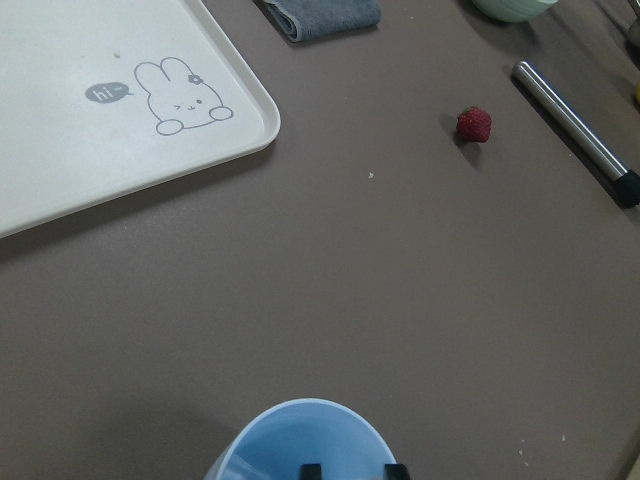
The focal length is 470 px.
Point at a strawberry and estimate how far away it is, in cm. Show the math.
Position in the image: (475, 124)
Edges: (472, 142), (475, 106)
Apparent size = √((475 − 472)² + (142 − 106)²) = 36 px
Real size ≈ 3.3 cm
Depth = focal length × real size ÷ apparent size = 470 × 3.3 ÷ 36 = 43.1 cm
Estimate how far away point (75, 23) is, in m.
0.323
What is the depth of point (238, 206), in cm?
31.0
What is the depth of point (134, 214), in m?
0.278
